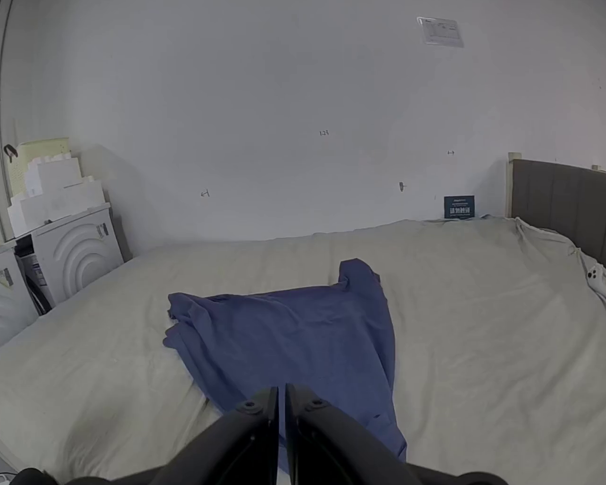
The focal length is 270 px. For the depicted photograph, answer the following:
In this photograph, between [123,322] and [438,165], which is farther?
[438,165]

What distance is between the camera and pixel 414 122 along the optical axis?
3.761ft

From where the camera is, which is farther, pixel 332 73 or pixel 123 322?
pixel 332 73

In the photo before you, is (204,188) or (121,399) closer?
(121,399)

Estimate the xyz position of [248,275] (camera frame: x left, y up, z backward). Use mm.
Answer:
(176, -105, -849)

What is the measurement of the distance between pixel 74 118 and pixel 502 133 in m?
2.57

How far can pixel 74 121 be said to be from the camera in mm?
1257

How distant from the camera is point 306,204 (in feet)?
4.31

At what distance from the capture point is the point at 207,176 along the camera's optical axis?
1.32 meters

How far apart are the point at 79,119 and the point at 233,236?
4.518 feet

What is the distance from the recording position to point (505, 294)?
52.7cm

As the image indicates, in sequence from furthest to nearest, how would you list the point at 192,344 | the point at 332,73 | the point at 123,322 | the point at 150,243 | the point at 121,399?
the point at 150,243 > the point at 332,73 > the point at 123,322 > the point at 192,344 > the point at 121,399

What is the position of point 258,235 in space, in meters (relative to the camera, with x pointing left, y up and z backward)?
(0.229, 0.040, -1.379)

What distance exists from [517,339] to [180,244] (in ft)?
5.05

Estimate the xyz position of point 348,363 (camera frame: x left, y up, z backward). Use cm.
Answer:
(-7.8, -20.0, -41.4)

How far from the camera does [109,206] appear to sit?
1293mm

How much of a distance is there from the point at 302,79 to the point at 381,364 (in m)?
1.23

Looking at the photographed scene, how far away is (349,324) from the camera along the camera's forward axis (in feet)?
1.64

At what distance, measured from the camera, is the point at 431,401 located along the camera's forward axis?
0.32 meters

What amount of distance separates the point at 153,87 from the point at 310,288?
140.3 cm

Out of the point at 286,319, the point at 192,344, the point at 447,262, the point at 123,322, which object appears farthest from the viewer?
the point at 447,262

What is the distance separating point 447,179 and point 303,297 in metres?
1.03

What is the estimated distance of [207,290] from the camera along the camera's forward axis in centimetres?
77.1
